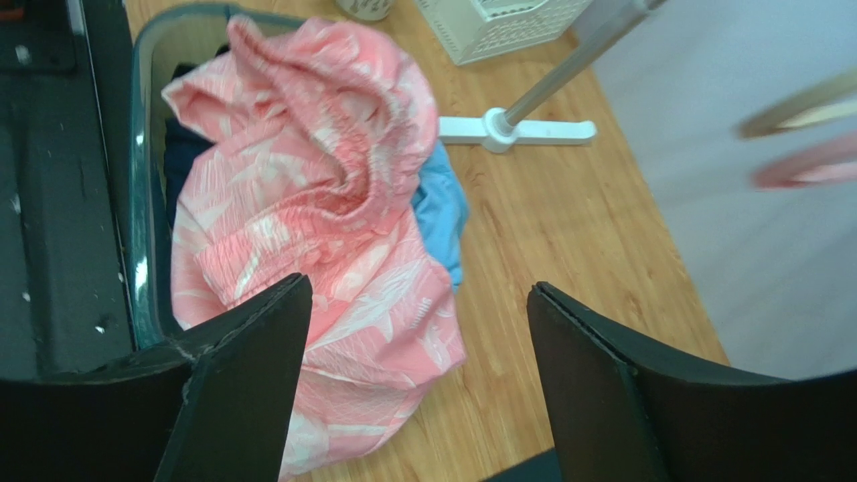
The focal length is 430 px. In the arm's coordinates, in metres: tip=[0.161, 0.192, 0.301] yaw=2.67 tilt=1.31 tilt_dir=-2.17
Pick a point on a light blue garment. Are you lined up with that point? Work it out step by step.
Light blue garment: pixel (442, 209)
Where the gripper would land if lowered straight down: (284, 370)
Error right in the image ~ 0.112 m
Error up in the image ~ 0.143 m
Image right, in the arm's axes = (cos(yaw), sin(yaw)) = (cos(2.67), sin(2.67)) = (-0.891, 0.454)
Image up, in the arm's axes = (-sin(yaw), cos(yaw)) = (-0.454, -0.891)
Move = error right * image right + error up * image up = 0.112 * (-0.891, 0.454) + 0.143 * (-0.454, -0.891) = (-0.165, -0.077) m
Target = tip + move = (0.161, 0.192) + (-0.165, -0.077) = (-0.004, 0.115) m
Distance to move = sqrt((-0.165)**2 + (-0.077)**2) = 0.182 m
Lined up (within 0.02 m)? 0.182 >= 0.02, so no
